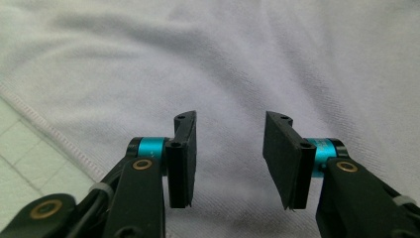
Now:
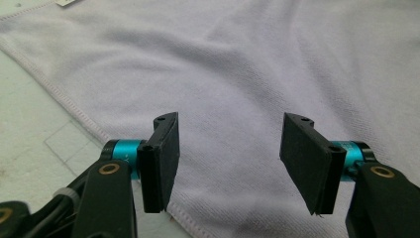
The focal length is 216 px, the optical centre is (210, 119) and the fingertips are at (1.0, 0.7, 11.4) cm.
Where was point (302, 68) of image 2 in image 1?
[272, 45]
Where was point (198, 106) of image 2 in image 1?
[158, 93]
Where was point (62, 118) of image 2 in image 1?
[10, 117]
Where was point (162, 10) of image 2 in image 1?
out of view
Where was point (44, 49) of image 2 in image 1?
out of view
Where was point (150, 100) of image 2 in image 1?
[106, 90]
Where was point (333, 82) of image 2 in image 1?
[302, 58]
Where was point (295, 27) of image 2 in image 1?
out of view
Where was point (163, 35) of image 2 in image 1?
[119, 17]
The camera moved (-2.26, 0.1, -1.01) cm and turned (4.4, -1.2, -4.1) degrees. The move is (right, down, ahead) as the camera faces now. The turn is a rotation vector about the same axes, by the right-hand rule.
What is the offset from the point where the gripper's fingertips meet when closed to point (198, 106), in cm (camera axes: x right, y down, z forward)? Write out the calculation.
Same point in image 1: (158, 93)
Lens distortion: small
With the camera's turn undone = (158, 93) rotated by (-4.4, 1.2, 4.1) degrees = (164, 106)
Shift in x = 164 - 198 = -34 px
Pixels from centre = 164 - 210 = -46 px
Depth = (focal length * move right - pixels from centre * move ahead) / shift = (216 * (-2.26) - (-46) * (-1.01)) / (-34) = (-488.16 - 46.46) / (-34) = -534.62 / (-34) = 15.7 cm
Right of the camera = (x - centre x) * depth / focal length = (198 - 210) * 15.7 / 216 = -0.9 cm
Down from the camera = (y - centre y) * depth / focal length = (106 - 119) * 15.7 / 216 = -0.9 cm
Offset = (right, down, depth) - fingertips = (-0.9, -0.9, 15.7) - (1.0, 0.7, 11.4) = (-1.9, -1.6, 4.3) cm
Is that point where the fingertips would close? no
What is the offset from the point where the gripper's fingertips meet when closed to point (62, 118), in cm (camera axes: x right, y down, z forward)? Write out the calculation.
Same point in image 1: (10, 117)
Lens distortion: small
With the camera's turn undone = (10, 117) rotated by (-4.4, 1.2, 4.1) degrees = (18, 120)
Shift in x = 18 - 62 = -44 px
Pixels from centre = 18 - 210 = -192 px
Depth = (focal length * move right - pixels from centre * move ahead) / shift = (216 * (-2.26) - (-192) * (-1.01)) / (-44) = (-488.16 - 193.92) / (-44) = -682.08 / (-44) = 15.5 cm
Right of the camera = (x - centre x) * depth / focal length = (62 - 210) * 15.5 / 216 = -10.6 cm
Down from the camera = (y - centre y) * depth / focal length = (118 - 119) * 15.5 / 216 = -0.1 cm
Offset = (right, down, depth) - fingertips = (-10.6, -0.1, 15.5) - (1.0, 0.7, 11.4) = (-11.6, -0.8, 4.1) cm
Is that point where the fingertips would close? no
